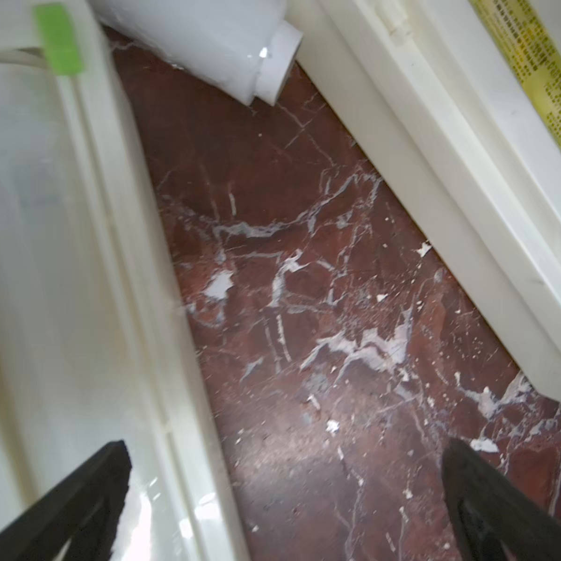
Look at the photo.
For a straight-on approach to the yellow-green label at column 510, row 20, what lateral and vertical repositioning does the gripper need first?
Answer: 11.0 cm right; 12.4 cm up
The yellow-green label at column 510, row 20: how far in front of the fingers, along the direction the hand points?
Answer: approximately 12.5 cm
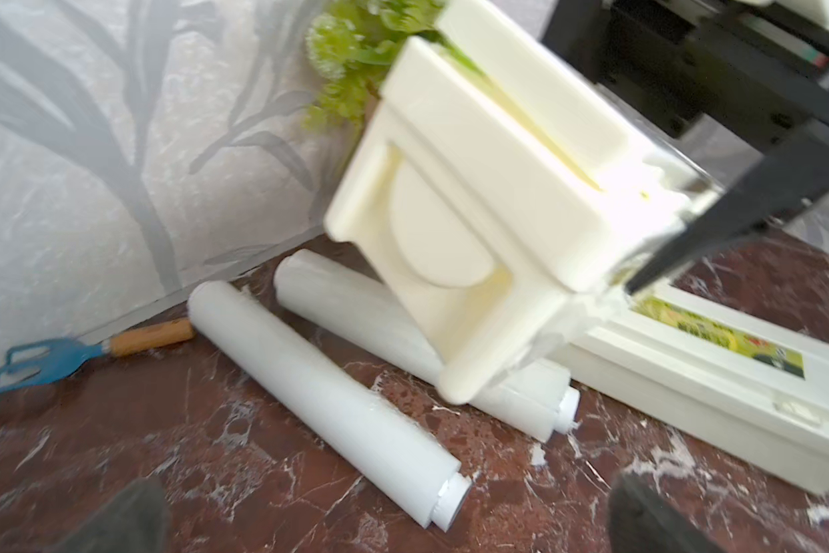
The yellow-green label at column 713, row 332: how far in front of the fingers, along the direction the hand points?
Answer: approximately 27.7 cm
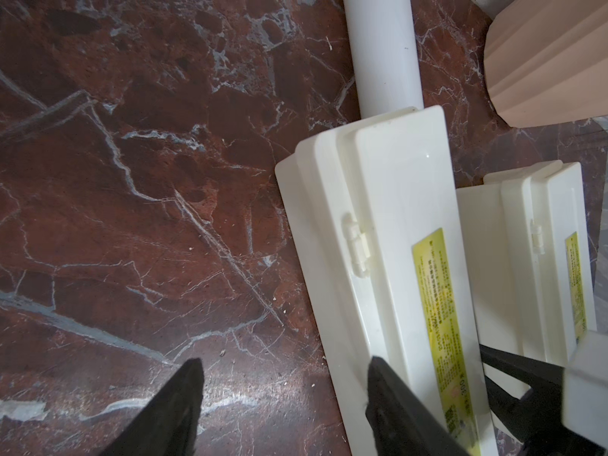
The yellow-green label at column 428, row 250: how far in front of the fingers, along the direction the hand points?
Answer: approximately 7.4 cm
